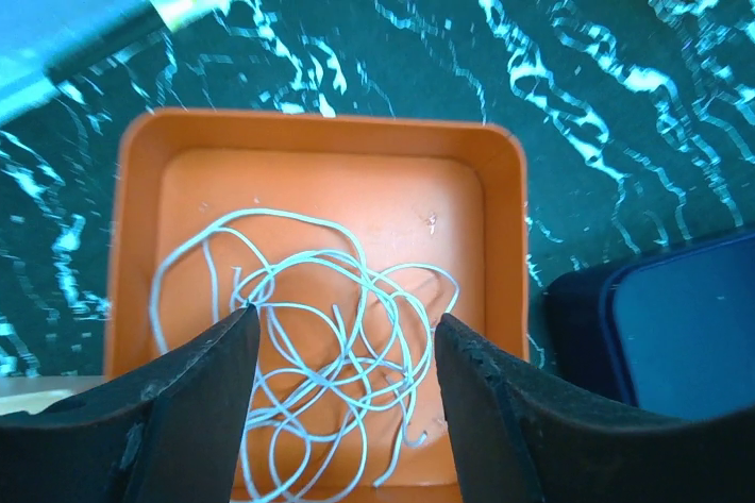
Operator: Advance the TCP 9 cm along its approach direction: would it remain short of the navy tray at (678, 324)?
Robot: No
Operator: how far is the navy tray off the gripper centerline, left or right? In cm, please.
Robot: Right by 19.9 cm
